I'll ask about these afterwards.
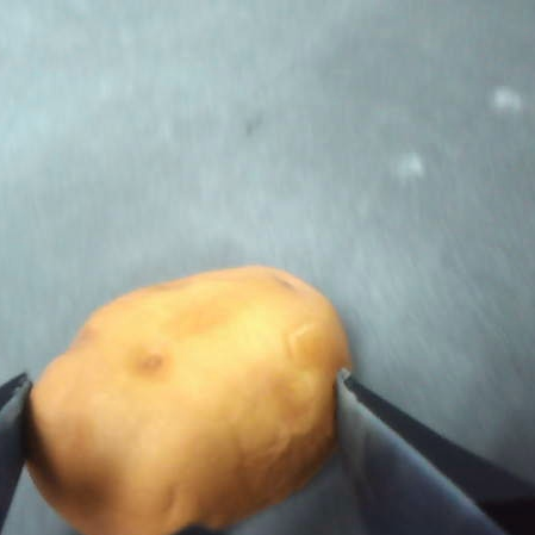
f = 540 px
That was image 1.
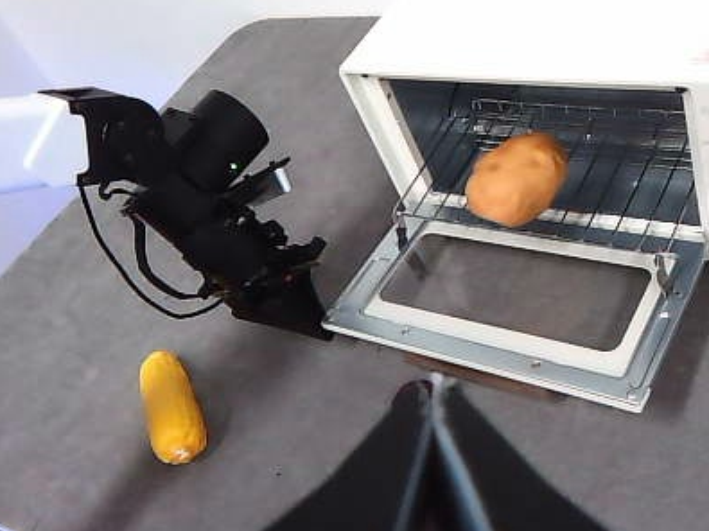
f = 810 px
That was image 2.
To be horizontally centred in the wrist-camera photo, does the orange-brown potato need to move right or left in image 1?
right
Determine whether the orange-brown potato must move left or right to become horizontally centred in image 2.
left
